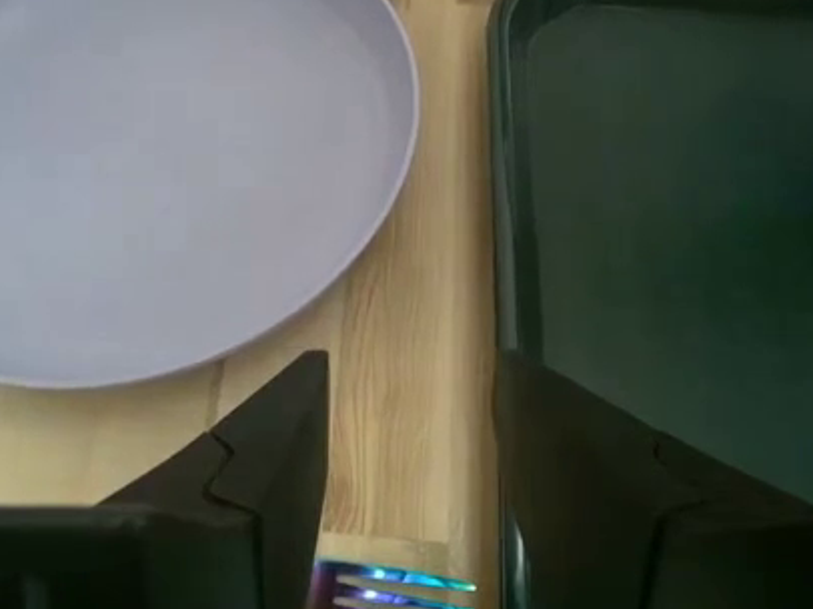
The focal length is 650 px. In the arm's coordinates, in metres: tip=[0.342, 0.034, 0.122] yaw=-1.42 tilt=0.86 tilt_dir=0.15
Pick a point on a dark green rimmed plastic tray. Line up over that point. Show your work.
Dark green rimmed plastic tray: pixel (747, 199)
Where the gripper would land: (380, 500)
Offset right in the picture ≈ 0.161 m
Offset up in the picture ≈ 0.123 m
Picture right, in the arm's axes = (cos(yaw), sin(yaw)) = (cos(-1.42), sin(-1.42)) = (0.150, -0.989)
Picture up, in the arm's axes = (-sin(yaw), cos(yaw)) = (0.989, 0.150)
Move = offset right × picture right + offset up × picture up = 0.161 × (0.150, -0.989) + 0.123 × (0.989, 0.150) = (0.146, -0.141) m
Goal = tip + move = (0.342, 0.034) + (0.146, -0.141) = (0.488, -0.107) m
Length of the move = √(0.146² + (-0.141)²) = 0.203 m
Already lined up (within 0.02 m)? 0.203 ≥ 0.02, so no
